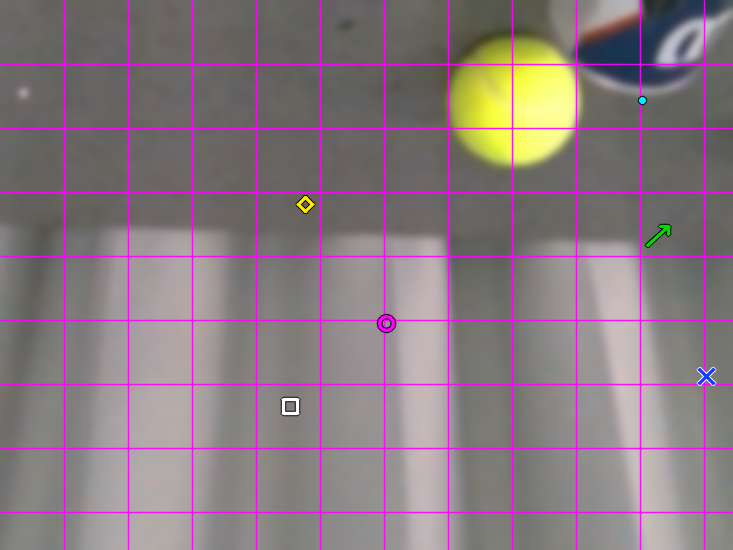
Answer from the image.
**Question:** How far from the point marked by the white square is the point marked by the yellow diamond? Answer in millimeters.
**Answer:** 140

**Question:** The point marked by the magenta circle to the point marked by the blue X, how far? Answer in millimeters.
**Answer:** 240

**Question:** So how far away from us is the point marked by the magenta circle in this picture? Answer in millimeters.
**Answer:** 694

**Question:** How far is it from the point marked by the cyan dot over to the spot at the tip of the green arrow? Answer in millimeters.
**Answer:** 160

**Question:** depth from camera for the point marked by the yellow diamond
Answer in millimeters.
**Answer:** 696

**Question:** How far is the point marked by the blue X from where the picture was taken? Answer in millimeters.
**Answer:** 746

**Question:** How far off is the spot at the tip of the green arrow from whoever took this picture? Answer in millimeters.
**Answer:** 727

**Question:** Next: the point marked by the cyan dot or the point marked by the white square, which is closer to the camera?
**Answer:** point marked by the cyan dot

